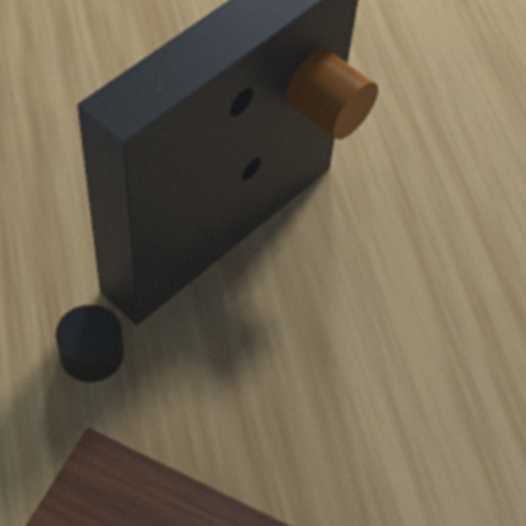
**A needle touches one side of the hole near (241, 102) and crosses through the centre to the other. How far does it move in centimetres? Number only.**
1

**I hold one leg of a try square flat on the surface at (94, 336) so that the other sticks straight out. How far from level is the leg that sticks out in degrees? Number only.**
90

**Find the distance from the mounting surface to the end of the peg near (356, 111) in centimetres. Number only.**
2

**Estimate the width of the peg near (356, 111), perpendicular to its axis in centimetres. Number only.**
2

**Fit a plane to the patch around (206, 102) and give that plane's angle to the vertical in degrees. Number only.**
0

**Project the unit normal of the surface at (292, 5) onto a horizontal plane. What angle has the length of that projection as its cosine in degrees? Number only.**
89

